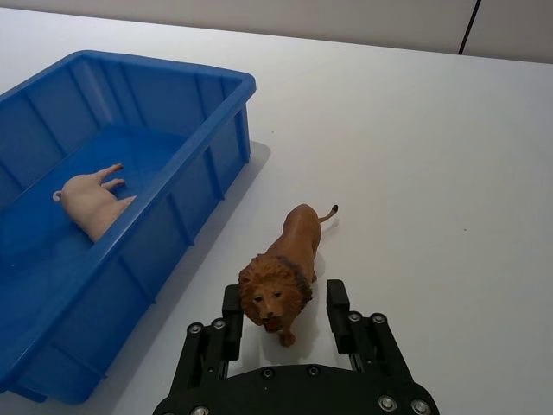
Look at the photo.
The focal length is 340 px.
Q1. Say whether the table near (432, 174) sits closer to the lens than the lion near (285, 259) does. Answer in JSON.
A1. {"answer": false}

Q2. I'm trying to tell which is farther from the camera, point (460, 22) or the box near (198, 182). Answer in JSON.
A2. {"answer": "point (460, 22)"}

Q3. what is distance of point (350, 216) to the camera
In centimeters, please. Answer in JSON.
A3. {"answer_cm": 25.3}

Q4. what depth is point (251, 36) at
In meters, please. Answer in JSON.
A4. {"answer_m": 0.466}

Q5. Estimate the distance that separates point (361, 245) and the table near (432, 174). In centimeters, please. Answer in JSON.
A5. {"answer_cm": 9.7}

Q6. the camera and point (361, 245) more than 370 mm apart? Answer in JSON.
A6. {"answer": false}

